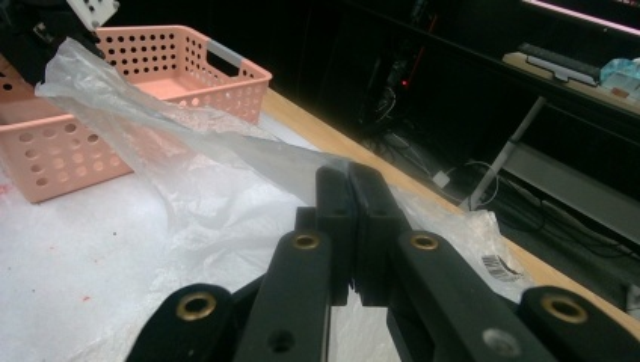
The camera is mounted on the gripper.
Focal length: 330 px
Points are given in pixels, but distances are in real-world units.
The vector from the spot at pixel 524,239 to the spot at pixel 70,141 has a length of 174.3 cm.
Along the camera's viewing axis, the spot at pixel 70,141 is 28.0 cm out.
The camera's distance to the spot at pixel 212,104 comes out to 37.3 cm.
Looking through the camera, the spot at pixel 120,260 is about 26.7 cm away.
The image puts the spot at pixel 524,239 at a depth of 152.9 cm.
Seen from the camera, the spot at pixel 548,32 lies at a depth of 134.8 cm.
